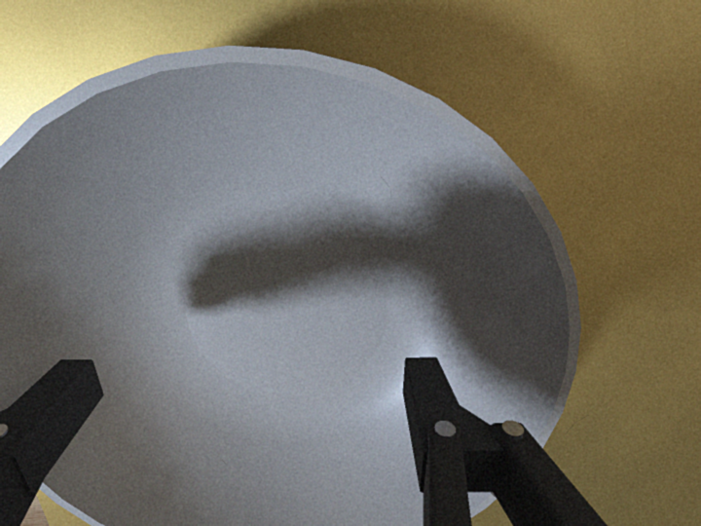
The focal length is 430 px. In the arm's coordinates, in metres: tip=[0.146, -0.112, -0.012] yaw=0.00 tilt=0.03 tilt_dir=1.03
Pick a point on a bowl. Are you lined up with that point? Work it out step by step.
Bowl: at (271, 286)
Spot straight below the gripper: (269, 314)
Error right in the image ≈ 0.001 m
Error up in the image ≈ 0.011 m
Image right, in the arm's axes = (cos(yaw), sin(yaw)) = (cos(0.00), sin(0.00)) = (1.000, 0.000)
Image up, in the arm's axes = (-sin(yaw), cos(yaw)) = (0.000, 1.000)
Move = error right × image right + error up × image up = 0.001 × (1.000, 0.000) + 0.011 × (0.000, 1.000) = (0.001, 0.011) m
New position = tip + move = (0.146, -0.112) + (0.001, 0.011) = (0.147, -0.101) m
Length of the move = √(0.001² + 0.011²) = 0.011 m
Lined up (within 0.02 m)? 0.011 < 0.02, so yes
